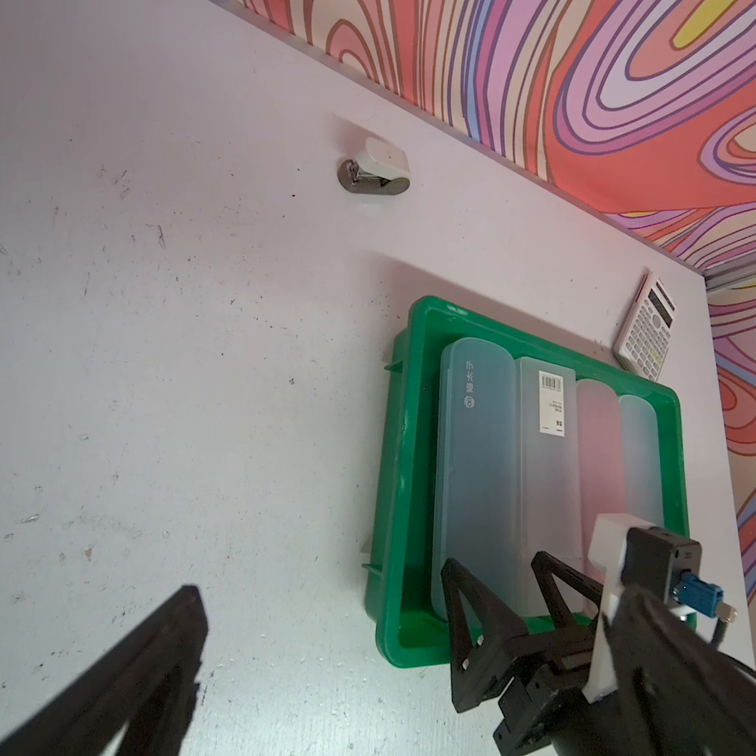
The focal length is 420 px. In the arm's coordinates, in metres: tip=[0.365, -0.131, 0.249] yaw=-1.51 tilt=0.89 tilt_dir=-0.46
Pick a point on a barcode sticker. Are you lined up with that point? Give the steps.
Barcode sticker: pixel (550, 382)
Going straight down, the gripper lands at: (228, 534)
Gap right in the picture: about 0.279 m
Gap up in the picture: about 0.126 m
Picture right, in the arm's axes = (cos(yaw), sin(yaw)) = (cos(-1.51), sin(-1.51)) = (0.061, -0.998)
Picture up, in the arm's axes = (-sin(yaw), cos(yaw)) = (0.998, 0.061)
Move = gap right * picture right + gap up * picture up = 0.279 * (0.061, -0.998) + 0.126 * (0.998, 0.061) = (0.143, -0.271) m
New position = tip + move = (0.365, -0.131) + (0.143, -0.271) = (0.508, -0.402) m
Length of the move = sqrt(0.143^2 + (-0.271)^2) = 0.306 m
Lined up (within 0.02 m)? 0.306 >= 0.02, so no
